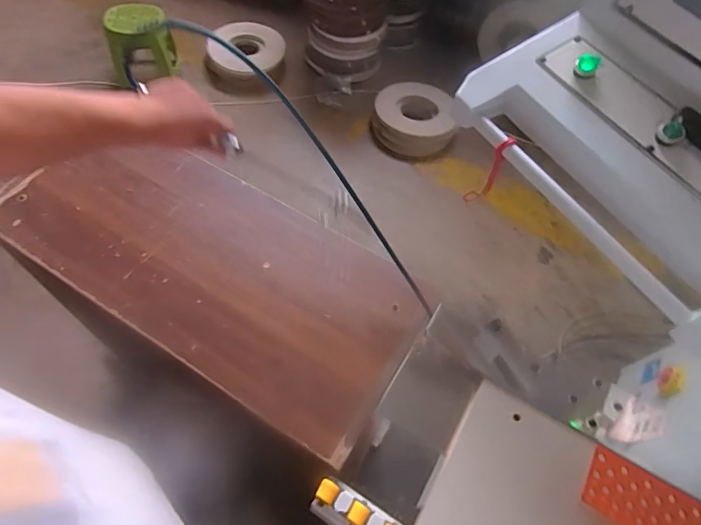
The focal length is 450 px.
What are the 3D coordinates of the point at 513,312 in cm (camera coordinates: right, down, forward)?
(60.9, 18.9, 172.3)

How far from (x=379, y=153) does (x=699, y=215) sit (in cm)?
164.9

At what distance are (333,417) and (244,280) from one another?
277mm

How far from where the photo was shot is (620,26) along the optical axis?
660 mm

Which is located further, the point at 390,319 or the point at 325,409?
the point at 390,319

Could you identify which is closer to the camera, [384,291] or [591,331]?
[384,291]

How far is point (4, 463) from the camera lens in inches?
10.29

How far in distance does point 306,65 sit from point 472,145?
39.11 inches

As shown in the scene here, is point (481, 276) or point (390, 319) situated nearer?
point (390, 319)

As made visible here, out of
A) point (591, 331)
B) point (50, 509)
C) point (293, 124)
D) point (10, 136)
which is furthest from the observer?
point (293, 124)

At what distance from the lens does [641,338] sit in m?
1.712

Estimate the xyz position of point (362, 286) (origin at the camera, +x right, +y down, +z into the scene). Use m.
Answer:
(0.019, 0.042, 0.783)

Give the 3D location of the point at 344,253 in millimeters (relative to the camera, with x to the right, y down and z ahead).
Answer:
(-11, -17, 812)

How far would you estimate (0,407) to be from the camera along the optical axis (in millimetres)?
295

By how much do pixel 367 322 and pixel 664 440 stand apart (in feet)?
2.911

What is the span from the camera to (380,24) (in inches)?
85.95

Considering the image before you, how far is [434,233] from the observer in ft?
6.261

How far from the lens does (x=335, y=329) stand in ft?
2.445

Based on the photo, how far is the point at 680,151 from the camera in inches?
22.92

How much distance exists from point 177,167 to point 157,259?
21.3 cm

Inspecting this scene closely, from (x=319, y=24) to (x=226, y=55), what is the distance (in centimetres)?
47.1

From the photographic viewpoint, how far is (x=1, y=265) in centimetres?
169.3

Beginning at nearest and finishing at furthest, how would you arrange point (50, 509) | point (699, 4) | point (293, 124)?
1. point (50, 509)
2. point (699, 4)
3. point (293, 124)
